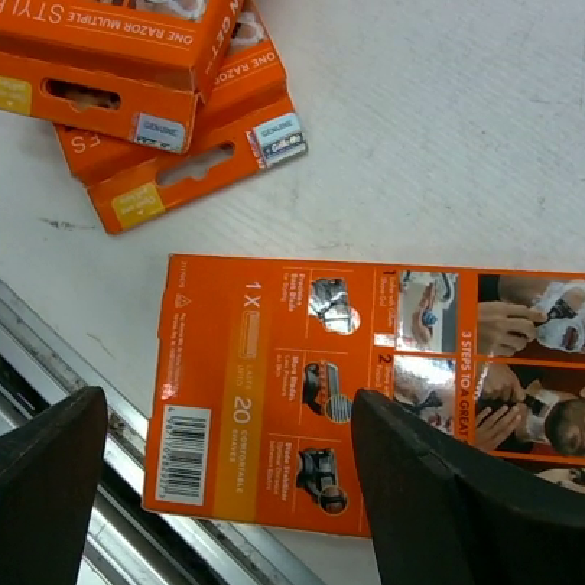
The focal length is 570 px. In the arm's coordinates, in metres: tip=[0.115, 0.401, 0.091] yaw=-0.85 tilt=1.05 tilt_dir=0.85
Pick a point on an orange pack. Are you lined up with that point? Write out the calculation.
Orange pack: pixel (114, 57)
Going straight down, the gripper lands at: (255, 400)
Error right in the image ≈ -0.050 m
Error up in the image ≈ 0.129 m
Image right, in the arm's axes = (cos(yaw), sin(yaw)) = (cos(-0.85), sin(-0.85)) = (0.660, -0.751)
Image up, in the arm's axes = (-sin(yaw), cos(yaw)) = (0.751, 0.660)
Move = error right * image right + error up * image up = -0.050 * (0.660, -0.751) + 0.129 * (0.751, 0.660) = (0.064, 0.123) m
Goal = tip + move = (0.115, 0.401) + (0.064, 0.123) = (0.179, 0.524) m
Length of the move = sqrt(0.064^2 + 0.123^2) = 0.139 m
Lined up (within 0.02 m)? 0.139 >= 0.02, so no
